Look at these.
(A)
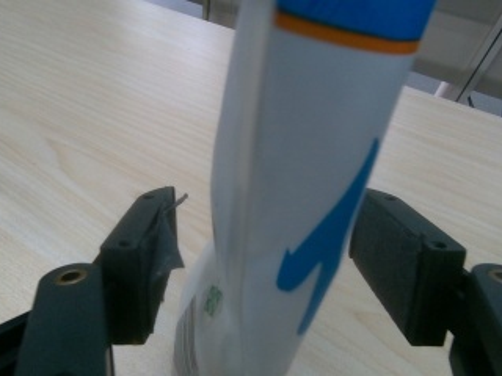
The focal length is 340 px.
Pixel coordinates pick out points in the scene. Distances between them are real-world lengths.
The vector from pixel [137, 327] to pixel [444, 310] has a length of 6.5 cm.
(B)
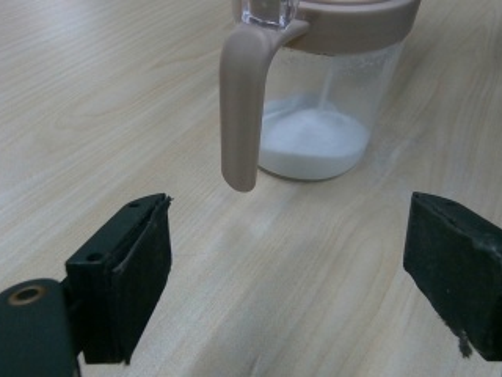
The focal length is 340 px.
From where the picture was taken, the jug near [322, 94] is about 14.9 cm away.
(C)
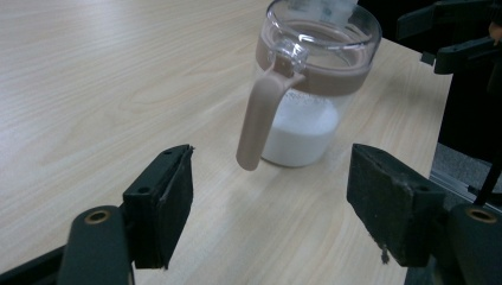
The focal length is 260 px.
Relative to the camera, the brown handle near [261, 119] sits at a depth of 15.2 cm.
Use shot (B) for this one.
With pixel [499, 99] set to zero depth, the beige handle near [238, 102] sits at -12.0 cm.
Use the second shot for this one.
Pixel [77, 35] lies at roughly 29.5 cm from the camera.
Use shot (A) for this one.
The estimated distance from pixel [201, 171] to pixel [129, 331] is 17.7 cm.
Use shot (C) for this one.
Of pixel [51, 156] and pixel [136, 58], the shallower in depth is pixel [51, 156].
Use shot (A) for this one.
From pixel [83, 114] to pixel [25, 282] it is 15.7 cm.
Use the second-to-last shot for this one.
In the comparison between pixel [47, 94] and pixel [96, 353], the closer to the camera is pixel [96, 353].
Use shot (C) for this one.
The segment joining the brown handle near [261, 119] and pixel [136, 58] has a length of 21.4 cm.
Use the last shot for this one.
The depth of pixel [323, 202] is 20.1 cm.
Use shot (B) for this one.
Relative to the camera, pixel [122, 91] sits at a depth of 24.2 cm.
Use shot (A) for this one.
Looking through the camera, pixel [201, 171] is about 24.2 cm away.
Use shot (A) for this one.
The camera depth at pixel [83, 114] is 27.0 cm.
